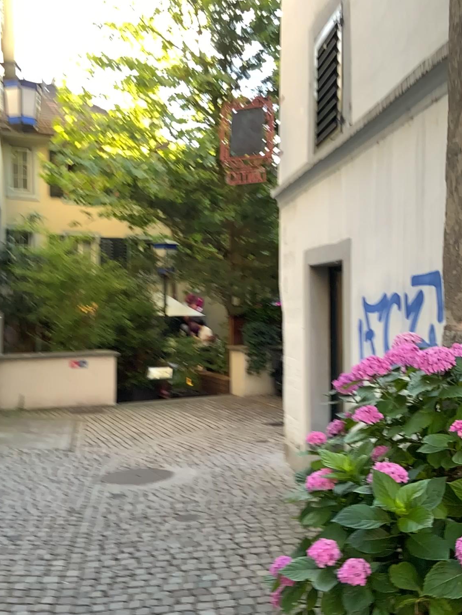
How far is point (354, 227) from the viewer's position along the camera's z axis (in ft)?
15.4

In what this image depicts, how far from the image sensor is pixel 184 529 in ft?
14.2

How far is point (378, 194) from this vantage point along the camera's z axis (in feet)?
13.6

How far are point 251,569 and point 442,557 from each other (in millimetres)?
2191

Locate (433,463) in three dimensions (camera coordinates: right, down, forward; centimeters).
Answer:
(54, 41, 173)

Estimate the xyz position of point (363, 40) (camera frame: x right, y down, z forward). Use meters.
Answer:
(0.93, -1.88, 4.54)

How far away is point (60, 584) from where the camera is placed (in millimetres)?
3409

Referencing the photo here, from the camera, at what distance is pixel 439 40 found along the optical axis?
3.15 m

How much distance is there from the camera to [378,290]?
4157 mm

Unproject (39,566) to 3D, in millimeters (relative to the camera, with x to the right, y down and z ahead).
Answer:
(-1085, 1469, 3659)

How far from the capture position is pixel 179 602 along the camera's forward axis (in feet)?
10.4

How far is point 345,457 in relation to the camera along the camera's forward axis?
1.94 m

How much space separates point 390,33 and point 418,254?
144 centimetres

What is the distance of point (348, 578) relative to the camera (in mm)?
1739

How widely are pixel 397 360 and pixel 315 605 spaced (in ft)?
2.42
